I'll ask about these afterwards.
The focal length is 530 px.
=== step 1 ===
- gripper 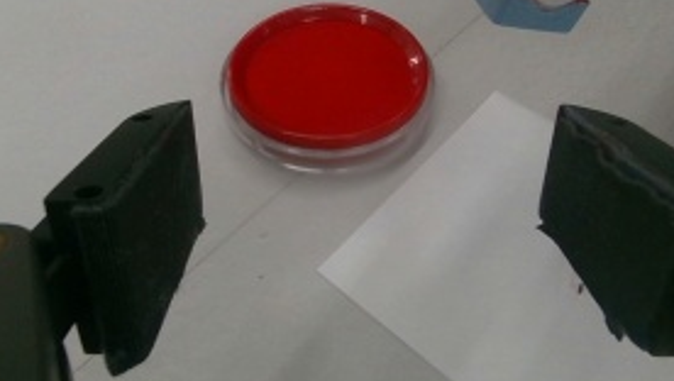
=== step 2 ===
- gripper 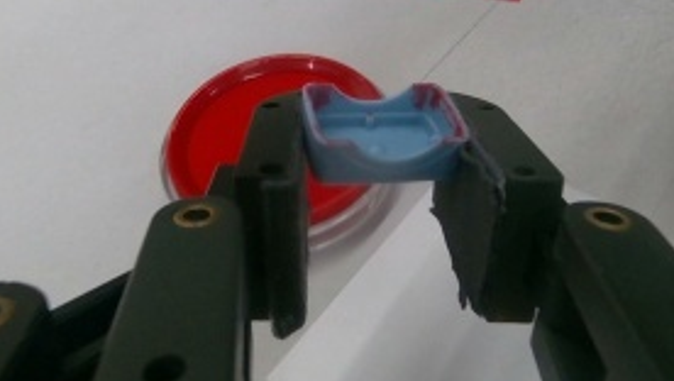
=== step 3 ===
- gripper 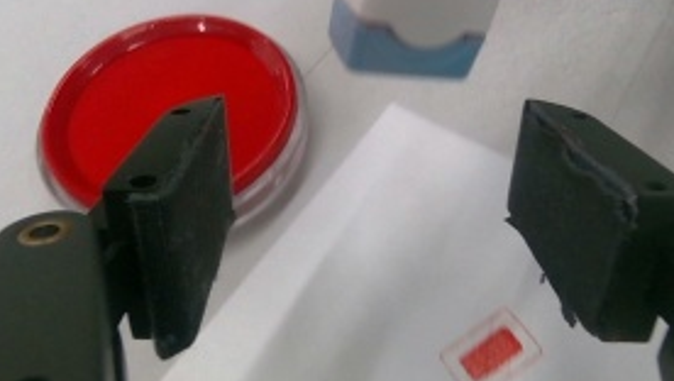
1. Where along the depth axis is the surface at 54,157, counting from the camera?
5.8 inches
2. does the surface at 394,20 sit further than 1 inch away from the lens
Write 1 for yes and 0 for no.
1
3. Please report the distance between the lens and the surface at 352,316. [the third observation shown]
5.4 inches
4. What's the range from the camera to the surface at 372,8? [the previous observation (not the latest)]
9.3 inches
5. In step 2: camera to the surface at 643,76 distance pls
7.8 inches
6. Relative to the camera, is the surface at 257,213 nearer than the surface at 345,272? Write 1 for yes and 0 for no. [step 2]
1
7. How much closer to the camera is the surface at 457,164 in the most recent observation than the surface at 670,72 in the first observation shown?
2.5 inches
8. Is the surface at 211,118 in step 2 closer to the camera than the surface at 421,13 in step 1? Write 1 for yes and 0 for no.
1
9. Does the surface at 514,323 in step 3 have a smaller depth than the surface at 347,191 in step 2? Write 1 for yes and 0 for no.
1
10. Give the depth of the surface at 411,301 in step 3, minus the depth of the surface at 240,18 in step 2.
-4.0 inches
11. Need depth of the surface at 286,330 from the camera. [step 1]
6.1 inches
